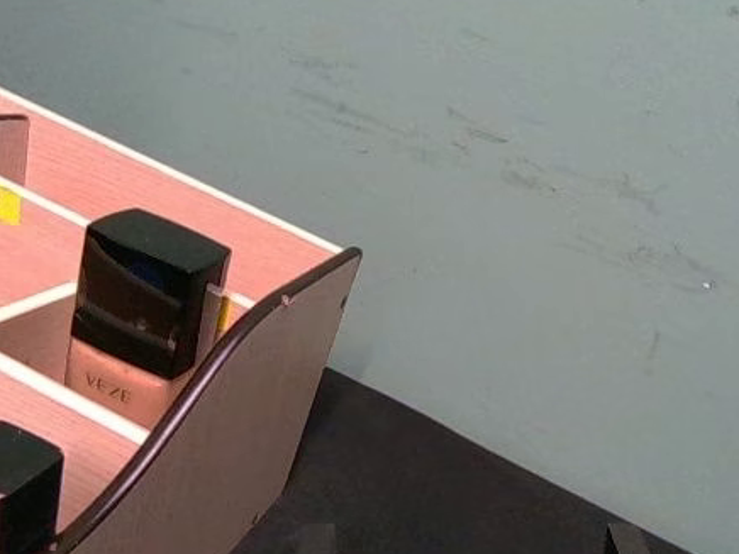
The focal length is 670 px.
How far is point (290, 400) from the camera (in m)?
0.276
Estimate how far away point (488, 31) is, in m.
0.365
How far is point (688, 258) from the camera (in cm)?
37.5
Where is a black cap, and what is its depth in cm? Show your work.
Pixel: (148, 270)
Edge pixels: (132, 363), (163, 219)
Span in the image = sqrt((163 - 132)^2 + (363 - 219)^2) = 147 px
Real span: about 4.7 cm
Distance = focal length * real span / span in the image = 670 * 4.7 / 147 = 21.4 cm
